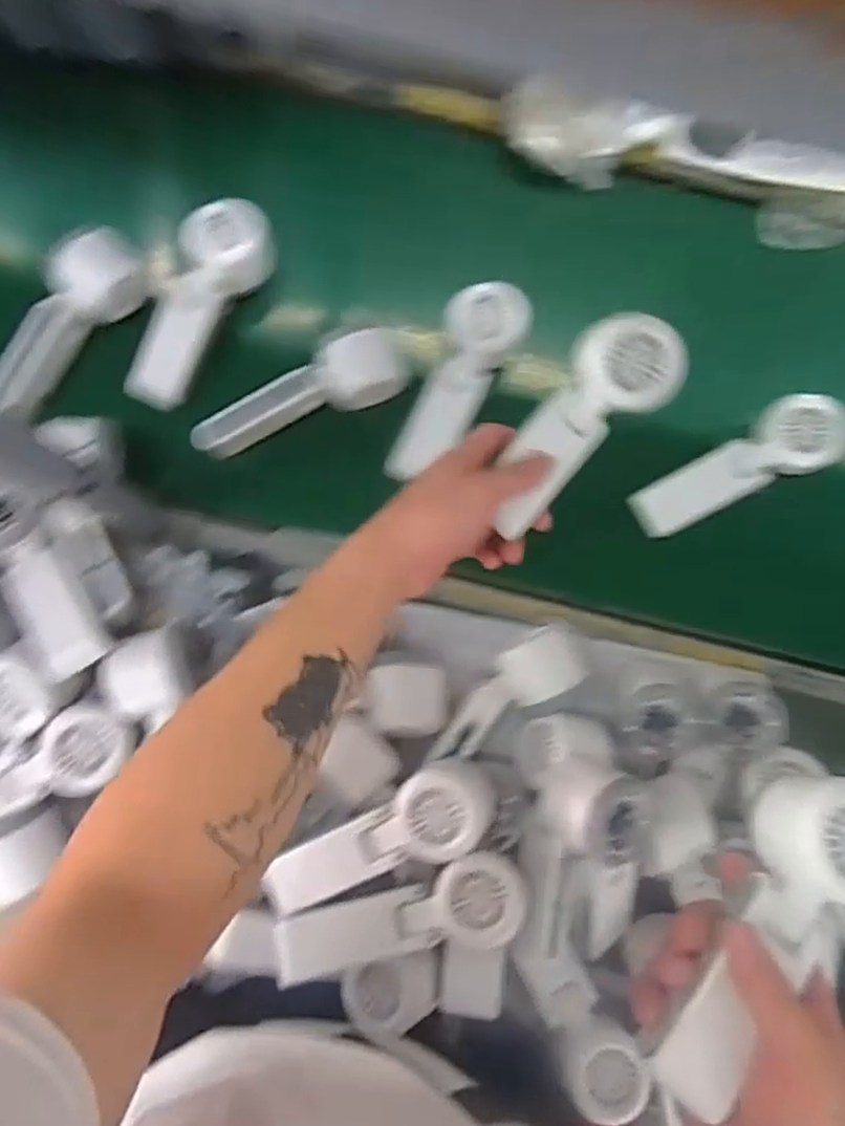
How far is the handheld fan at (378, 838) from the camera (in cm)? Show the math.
Edges: (278, 915), (491, 782)
Real span ≈ 17.1 cm
Span in pixels = √((491 − 278)² + (915 − 782)²) = 251 px
Focal length ≈ 760 px
Depth = focal length × real span ÷ span in pixels = 760 × 17.1 ÷ 251 = 51.8 cm
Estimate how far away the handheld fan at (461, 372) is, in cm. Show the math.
Edges: (509, 283), (390, 477)
Real span ≈ 18.3 cm
Span in pixels = √((509 − 390)² + (477 − 283)²) = 228 px
Depth = focal length × real span ÷ span in pixels = 760 × 18.3 ÷ 228 = 61.0 cm
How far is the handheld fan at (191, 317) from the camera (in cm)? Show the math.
Edges: (243, 199), (169, 410)
Real span ≈ 18.4 cm
Span in pixels = √((243 − 169)² + (410 − 199)²) = 224 px
Depth = focal length × real span ÷ span in pixels = 760 × 18.4 ÷ 224 = 62.4 cm
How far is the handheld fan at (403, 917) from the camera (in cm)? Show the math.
Edges: (274, 938), (527, 895)
Real span ≈ 17.1 cm
Span in pixels = √((527 − 274)² + (938 − 895)²) = 257 px
Depth = focal length × real span ÷ span in pixels = 760 × 17.1 ÷ 257 = 50.6 cm
